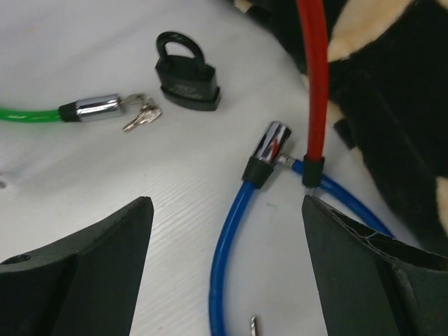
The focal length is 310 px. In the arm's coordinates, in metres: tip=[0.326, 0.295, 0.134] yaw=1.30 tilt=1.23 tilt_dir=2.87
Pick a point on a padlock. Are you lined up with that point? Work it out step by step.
Padlock: pixel (187, 75)
Where the gripper would land, going straight down: (229, 232)
Gap right in the picture ≈ -0.036 m
Gap up in the picture ≈ 0.128 m
Picture right, in the arm's axes = (cos(yaw), sin(yaw)) = (cos(1.30), sin(1.30)) = (0.267, 0.964)
Picture up, in the arm's axes = (-sin(yaw), cos(yaw)) = (-0.964, 0.267)
Move = gap right · picture right + gap up · picture up = -0.036 · (0.267, 0.964) + 0.128 · (-0.964, 0.267) = (-0.133, -0.001) m
New position = tip + move = (0.326, 0.295) + (-0.133, -0.001) = (0.193, 0.294) m
Distance to move = √((-0.133)² + (-0.001)²) = 0.133 m
Lined up (within 0.02 m)? 0.133 ≥ 0.02, so no
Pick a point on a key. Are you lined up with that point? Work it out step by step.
Key: pixel (149, 113)
Where the gripper would land, going straight down: (229, 232)
Gap right in the picture ≈ -0.078 m
Gap up in the picture ≈ 0.117 m
Picture right, in the arm's axes = (cos(yaw), sin(yaw)) = (cos(1.30), sin(1.30)) = (0.267, 0.964)
Picture up, in the arm's axes = (-sin(yaw), cos(yaw)) = (-0.964, 0.267)
Move = gap right · picture right + gap up · picture up = -0.078 · (0.267, 0.964) + 0.117 · (-0.964, 0.267) = (-0.134, -0.044) m
New position = tip + move = (0.326, 0.295) + (-0.134, -0.044) = (0.192, 0.251) m
Distance to move = √((-0.134)² + (-0.044)²) = 0.141 m
Lined up (within 0.02 m)? 0.141 ≥ 0.02, so no
